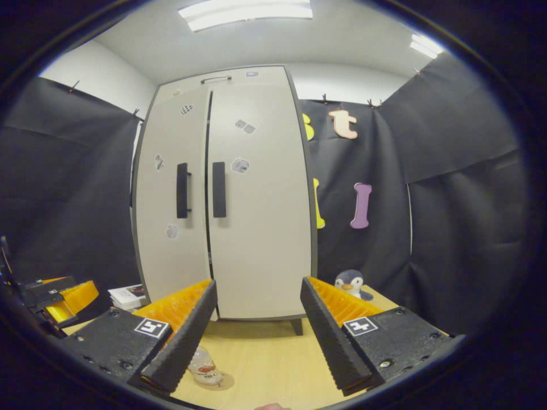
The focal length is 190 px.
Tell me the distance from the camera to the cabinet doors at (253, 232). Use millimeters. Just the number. 438
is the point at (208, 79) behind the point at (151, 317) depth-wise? yes
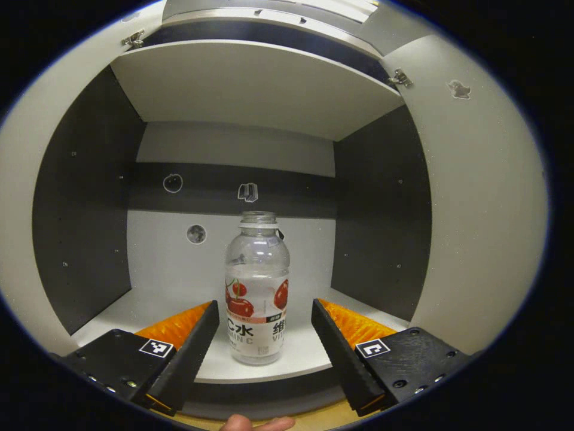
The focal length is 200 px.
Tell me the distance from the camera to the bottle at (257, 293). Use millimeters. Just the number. 143
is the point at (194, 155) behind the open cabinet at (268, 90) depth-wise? yes
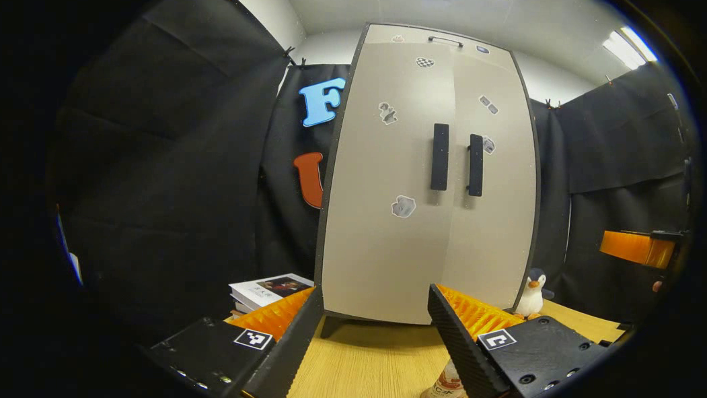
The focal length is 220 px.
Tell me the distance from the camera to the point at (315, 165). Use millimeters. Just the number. 958
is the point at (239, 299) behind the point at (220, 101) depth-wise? no
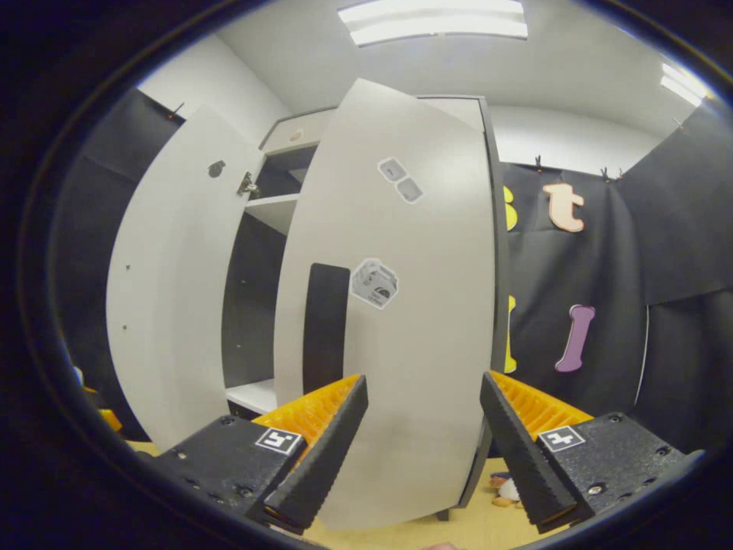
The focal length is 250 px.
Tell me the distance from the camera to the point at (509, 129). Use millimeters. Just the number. 942
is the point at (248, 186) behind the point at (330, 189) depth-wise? yes
